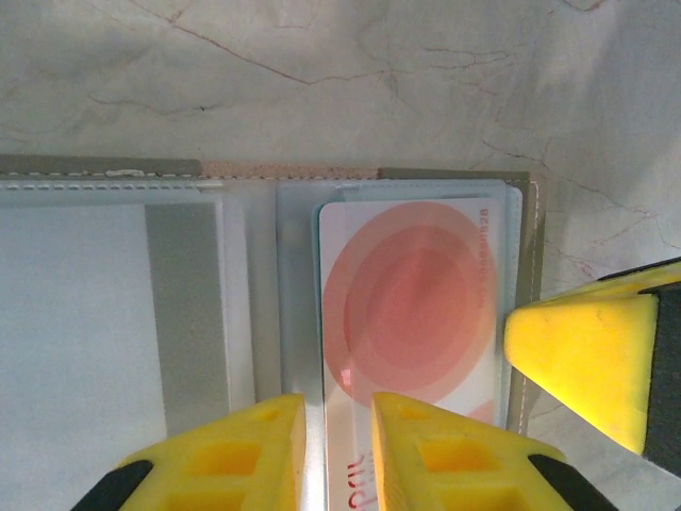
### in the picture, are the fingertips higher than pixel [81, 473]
Yes.

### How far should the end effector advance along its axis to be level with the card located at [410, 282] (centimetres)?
Approximately 2 centimetres.

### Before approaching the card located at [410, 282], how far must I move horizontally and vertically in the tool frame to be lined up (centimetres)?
You'd move 2 centimetres right and 2 centimetres up.

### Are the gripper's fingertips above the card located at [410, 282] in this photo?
No.

